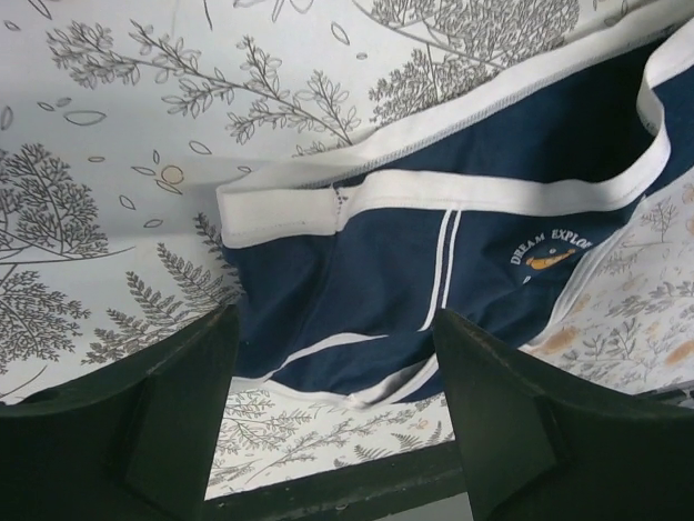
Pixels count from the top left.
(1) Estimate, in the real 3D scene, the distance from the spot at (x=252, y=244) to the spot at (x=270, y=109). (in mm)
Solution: 50
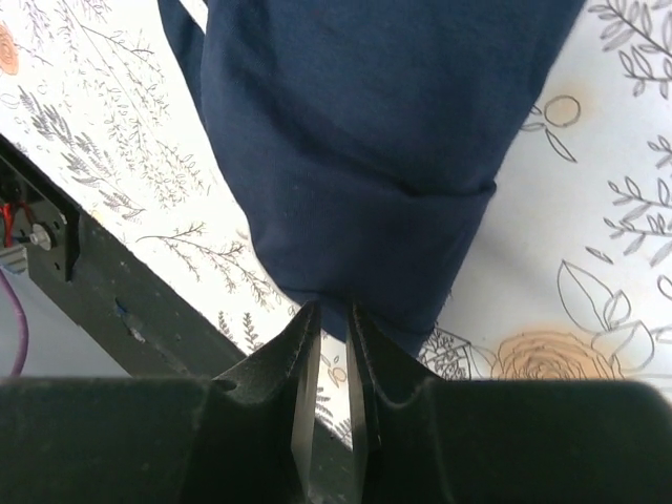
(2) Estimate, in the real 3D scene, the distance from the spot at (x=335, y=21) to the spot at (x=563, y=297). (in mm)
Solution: 111
